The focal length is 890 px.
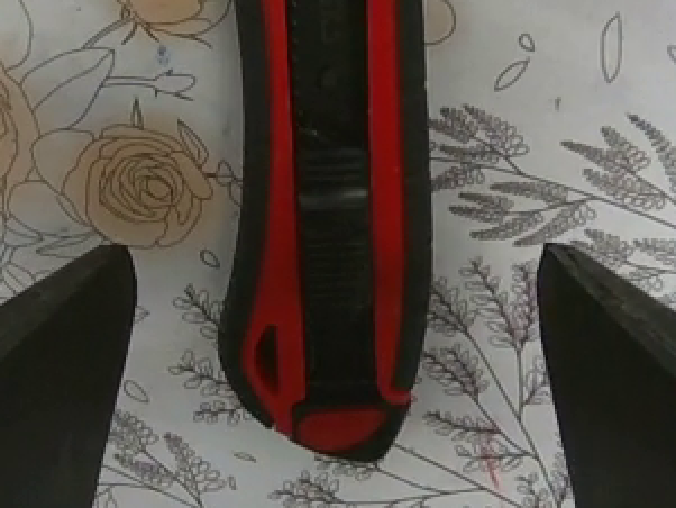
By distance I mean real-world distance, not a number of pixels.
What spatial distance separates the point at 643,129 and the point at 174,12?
93mm

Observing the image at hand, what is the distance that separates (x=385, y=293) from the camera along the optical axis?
164 mm

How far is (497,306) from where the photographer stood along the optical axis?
18.8cm

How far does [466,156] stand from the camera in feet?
0.563

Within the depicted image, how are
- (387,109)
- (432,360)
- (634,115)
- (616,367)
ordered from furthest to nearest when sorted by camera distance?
(432,360) > (634,115) > (387,109) > (616,367)

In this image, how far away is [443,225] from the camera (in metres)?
0.179

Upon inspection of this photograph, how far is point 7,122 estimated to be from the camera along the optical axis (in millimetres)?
165

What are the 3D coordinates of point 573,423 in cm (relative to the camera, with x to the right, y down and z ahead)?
(3.5, 2.5, 13.4)

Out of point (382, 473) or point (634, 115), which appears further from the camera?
point (382, 473)

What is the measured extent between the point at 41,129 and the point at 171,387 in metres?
0.063

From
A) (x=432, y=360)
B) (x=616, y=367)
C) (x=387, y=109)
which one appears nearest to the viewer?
(x=616, y=367)

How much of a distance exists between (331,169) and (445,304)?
0.049m

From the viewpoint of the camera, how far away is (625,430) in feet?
0.359

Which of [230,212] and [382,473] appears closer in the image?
[230,212]

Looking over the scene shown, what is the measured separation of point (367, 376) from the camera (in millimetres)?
173

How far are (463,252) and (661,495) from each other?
0.290 feet

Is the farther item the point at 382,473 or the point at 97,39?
the point at 382,473

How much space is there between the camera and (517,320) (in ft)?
0.624

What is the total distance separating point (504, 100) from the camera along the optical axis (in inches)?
6.56

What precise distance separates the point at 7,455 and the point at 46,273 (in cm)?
8.6

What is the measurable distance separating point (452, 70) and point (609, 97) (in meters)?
0.031

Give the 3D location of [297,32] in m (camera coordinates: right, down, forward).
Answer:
(-0.007, -0.036, 0.142)

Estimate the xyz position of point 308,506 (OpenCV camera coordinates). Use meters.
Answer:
(-0.007, 0.058, 0.212)
